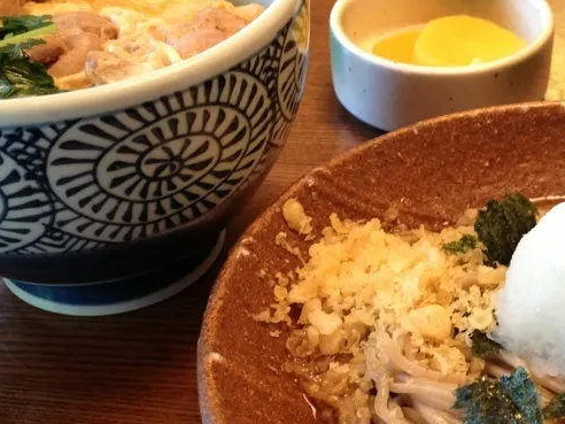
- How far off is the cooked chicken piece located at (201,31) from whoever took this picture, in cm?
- ~38.6 centimetres
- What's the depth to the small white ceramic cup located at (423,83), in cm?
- ~46.0 centimetres
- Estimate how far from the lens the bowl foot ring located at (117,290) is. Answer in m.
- ~0.401 metres
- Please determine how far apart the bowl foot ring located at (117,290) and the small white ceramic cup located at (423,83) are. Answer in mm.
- ~140 millimetres
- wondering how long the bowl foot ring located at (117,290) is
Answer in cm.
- ~6.7 centimetres
